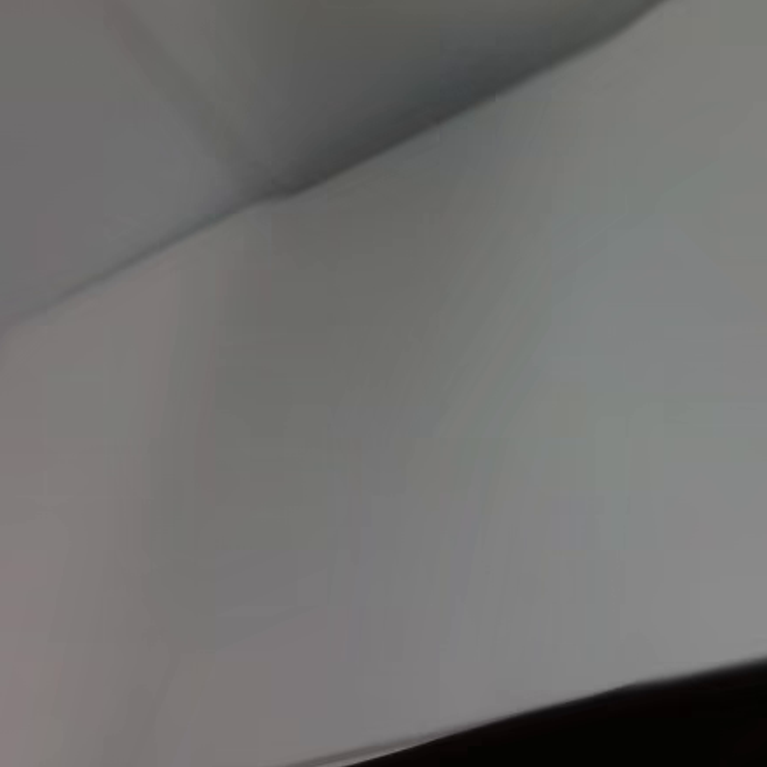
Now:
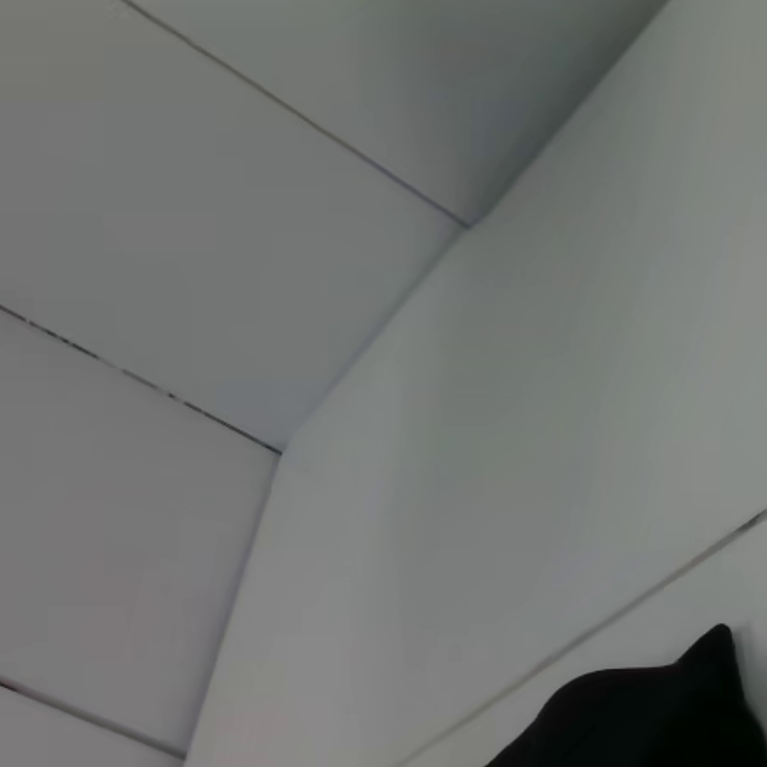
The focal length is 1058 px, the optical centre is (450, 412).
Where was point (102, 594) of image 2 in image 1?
out of view
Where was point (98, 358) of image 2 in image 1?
out of view
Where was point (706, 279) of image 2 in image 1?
[613, 382]
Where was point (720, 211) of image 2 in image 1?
[639, 311]
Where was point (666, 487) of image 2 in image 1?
[534, 603]
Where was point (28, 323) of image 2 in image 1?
out of view
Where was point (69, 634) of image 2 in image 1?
out of view
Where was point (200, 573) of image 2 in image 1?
out of view
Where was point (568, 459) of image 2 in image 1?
[421, 520]
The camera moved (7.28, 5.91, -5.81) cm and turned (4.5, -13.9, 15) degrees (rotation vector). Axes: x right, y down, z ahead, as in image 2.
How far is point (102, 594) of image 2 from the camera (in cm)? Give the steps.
Same point in image 1: out of view, so can't triangulate
Depth ≈ 103.5 cm
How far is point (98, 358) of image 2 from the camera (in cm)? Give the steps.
Same point in image 1: out of view, so can't triangulate
Depth ≈ 116.3 cm
